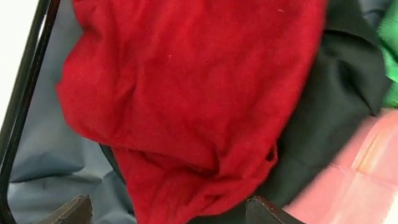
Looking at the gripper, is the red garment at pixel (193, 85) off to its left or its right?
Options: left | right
right
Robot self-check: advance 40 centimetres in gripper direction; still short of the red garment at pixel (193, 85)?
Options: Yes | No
No
